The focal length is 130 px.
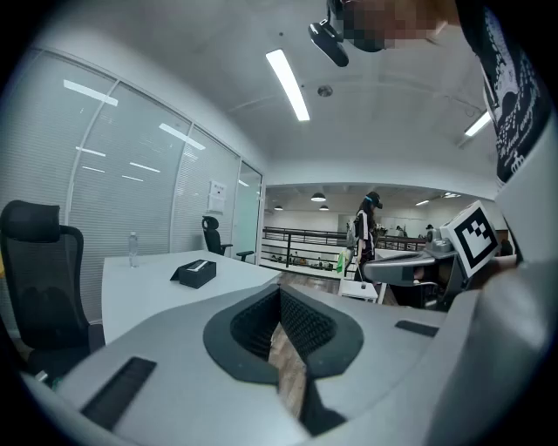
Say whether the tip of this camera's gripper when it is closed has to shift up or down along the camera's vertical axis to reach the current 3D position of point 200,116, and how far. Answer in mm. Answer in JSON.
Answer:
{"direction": "up", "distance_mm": 1573}

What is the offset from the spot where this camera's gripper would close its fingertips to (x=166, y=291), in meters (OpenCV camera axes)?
(-0.538, 0.281, 0.364)

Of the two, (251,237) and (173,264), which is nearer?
(173,264)

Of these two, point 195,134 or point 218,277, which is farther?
point 195,134

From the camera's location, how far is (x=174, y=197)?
1.308m

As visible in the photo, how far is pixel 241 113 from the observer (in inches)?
83.95

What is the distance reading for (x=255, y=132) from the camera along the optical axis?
2.663 m

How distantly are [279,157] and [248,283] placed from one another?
125.99 inches

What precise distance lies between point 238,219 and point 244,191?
59.0cm

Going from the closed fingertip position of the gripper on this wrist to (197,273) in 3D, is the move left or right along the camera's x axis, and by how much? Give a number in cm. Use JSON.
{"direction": "left", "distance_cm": 40.8}

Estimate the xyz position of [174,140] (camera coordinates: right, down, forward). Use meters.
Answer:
(-1.227, -0.977, 1.193)

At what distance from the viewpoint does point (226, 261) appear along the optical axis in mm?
1088

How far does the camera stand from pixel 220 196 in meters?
1.976

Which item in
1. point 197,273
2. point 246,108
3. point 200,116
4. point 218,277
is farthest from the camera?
point 246,108

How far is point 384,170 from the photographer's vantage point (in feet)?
6.735

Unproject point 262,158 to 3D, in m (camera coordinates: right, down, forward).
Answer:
(-0.352, -1.562, 3.071)

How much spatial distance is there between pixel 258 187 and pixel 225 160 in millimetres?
1162

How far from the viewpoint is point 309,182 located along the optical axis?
109.05 inches

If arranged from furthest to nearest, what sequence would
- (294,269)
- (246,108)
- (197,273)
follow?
(294,269) → (246,108) → (197,273)

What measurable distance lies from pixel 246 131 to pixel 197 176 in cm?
158.7

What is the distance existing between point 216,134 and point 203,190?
949 mm

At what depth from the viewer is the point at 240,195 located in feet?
8.082

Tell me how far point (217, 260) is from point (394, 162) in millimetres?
3361

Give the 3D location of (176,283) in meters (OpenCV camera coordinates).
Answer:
(-0.547, 0.338, 0.575)

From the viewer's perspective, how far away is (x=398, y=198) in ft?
12.194

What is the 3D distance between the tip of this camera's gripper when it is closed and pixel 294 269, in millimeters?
3099
